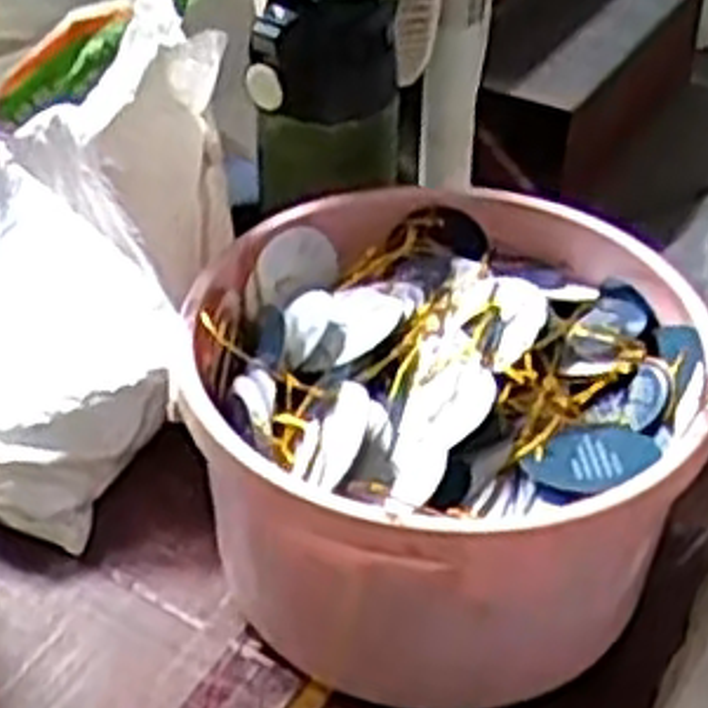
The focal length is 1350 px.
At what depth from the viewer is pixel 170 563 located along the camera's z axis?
640 mm

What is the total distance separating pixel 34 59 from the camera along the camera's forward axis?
1671 millimetres

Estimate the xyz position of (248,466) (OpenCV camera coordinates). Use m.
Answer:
(-0.040, 0.042, 0.505)

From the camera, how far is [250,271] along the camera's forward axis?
24.25 inches

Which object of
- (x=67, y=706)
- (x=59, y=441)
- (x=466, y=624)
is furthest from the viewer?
(x=59, y=441)

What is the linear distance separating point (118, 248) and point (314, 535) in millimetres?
267

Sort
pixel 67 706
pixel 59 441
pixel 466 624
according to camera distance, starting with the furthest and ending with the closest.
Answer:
pixel 59 441, pixel 67 706, pixel 466 624

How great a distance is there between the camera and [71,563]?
2.109 feet

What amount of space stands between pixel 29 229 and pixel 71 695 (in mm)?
270

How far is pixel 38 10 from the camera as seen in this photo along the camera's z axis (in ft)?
5.917

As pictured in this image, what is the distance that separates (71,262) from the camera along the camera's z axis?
72.3 centimetres

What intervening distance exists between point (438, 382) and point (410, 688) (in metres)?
0.127

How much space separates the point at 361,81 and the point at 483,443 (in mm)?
197

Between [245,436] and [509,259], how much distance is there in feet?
0.634

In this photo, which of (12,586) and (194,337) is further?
(12,586)

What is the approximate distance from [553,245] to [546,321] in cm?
8.6

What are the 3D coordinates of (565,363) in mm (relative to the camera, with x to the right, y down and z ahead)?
(91, 4, 583)

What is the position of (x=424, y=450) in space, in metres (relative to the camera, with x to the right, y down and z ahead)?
(0.027, 0.037, 0.527)

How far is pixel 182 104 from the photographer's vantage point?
0.582 metres

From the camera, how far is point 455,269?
2.007 feet

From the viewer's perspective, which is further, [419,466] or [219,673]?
[219,673]

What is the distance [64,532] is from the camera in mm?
651

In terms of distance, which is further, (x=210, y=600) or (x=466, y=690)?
(x=210, y=600)
